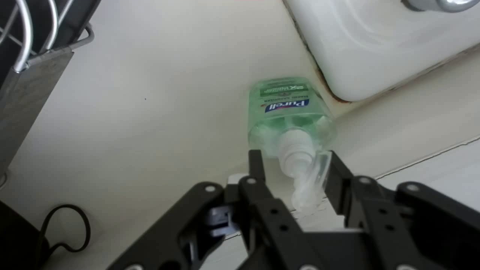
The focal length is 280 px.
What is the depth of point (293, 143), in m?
0.194
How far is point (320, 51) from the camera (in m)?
0.275
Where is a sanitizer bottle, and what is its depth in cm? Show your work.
Location: (290, 123)
Edge pixels: (270, 157), (329, 114)
Span in pixels = sqrt((329 - 270)^2 + (157 - 114)^2) = 73 px
Real span: about 5.7 cm
Distance = focal length * real span / span in pixels = 280 * 5.7 / 73 = 21.9 cm
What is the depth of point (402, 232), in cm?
8.6
